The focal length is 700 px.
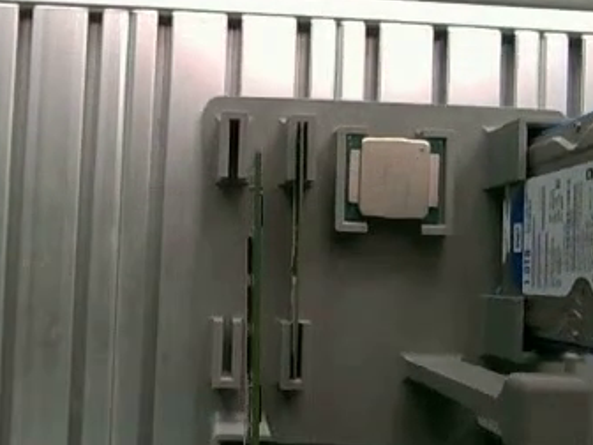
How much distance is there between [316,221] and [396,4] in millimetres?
136

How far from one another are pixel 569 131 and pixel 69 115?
258 mm

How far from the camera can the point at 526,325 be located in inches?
14.36

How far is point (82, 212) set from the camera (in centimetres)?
38.2

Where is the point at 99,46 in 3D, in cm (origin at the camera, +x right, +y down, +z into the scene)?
(-11.3, -10.1, 39.5)

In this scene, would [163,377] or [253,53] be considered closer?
[163,377]

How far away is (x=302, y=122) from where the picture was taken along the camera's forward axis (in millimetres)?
371

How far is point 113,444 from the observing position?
0.372m

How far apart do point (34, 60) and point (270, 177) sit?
0.150 meters

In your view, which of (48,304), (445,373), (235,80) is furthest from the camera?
(235,80)

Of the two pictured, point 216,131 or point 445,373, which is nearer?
point 445,373

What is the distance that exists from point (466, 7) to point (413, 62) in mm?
46

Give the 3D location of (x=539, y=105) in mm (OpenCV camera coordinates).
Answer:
(139, -67, 423)

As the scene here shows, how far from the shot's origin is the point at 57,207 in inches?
14.93

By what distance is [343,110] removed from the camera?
1.315 feet

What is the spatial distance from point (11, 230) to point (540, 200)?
0.919ft

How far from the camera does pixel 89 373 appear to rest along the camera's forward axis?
1.226 feet

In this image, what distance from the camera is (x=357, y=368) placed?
388 millimetres

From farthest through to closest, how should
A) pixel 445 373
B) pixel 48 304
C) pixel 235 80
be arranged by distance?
pixel 235 80, pixel 48 304, pixel 445 373

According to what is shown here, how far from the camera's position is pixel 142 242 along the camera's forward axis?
1.259 ft

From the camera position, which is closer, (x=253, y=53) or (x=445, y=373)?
(x=445, y=373)

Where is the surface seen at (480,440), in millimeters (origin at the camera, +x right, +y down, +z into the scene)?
(102, 122, 394)

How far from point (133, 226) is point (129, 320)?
0.052 meters
